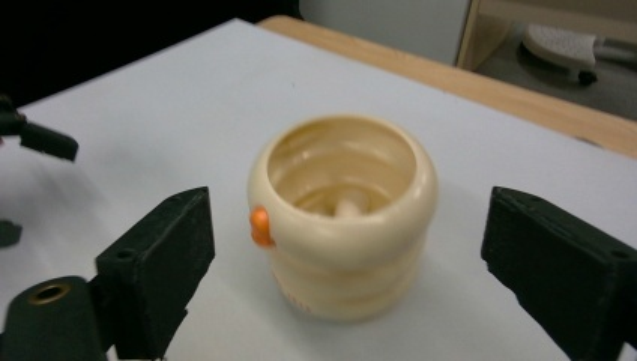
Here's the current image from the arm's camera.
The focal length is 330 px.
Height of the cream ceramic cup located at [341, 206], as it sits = 3.9 inches
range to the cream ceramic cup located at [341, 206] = 9.2 inches
